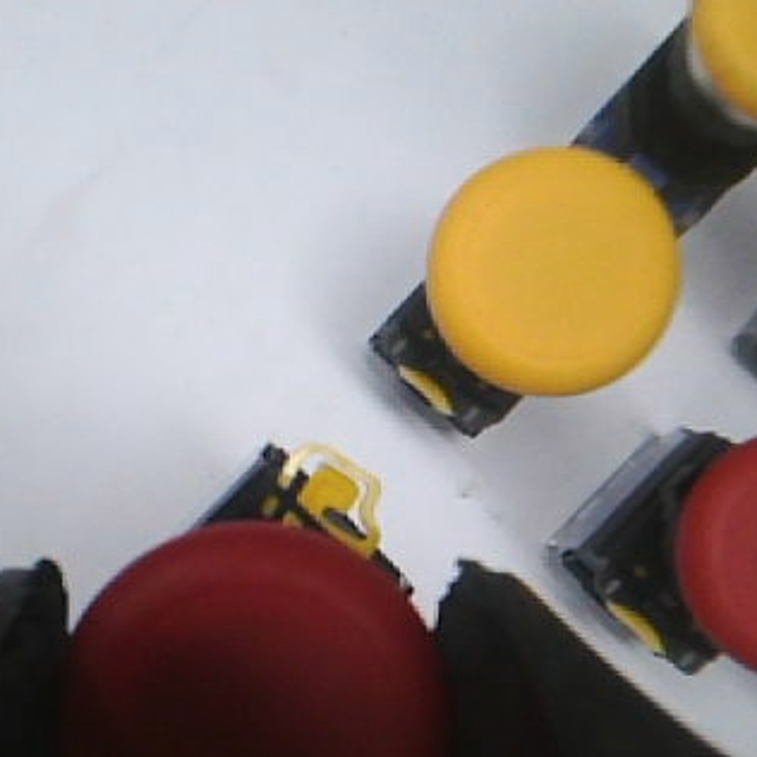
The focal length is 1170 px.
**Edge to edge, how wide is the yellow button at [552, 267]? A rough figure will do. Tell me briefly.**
I'd put it at 0.04 m.

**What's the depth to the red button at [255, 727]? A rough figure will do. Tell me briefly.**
0.11 m or so.

